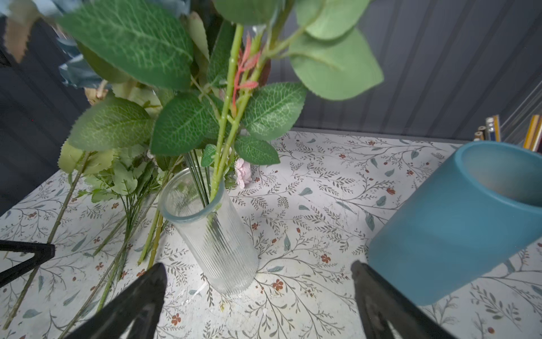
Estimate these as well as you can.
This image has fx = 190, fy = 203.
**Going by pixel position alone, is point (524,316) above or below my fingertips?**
Below.

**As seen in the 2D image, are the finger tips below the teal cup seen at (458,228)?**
Yes.

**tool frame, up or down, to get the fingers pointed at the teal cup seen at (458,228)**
Down.

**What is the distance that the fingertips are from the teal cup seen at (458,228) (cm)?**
18.4 cm.

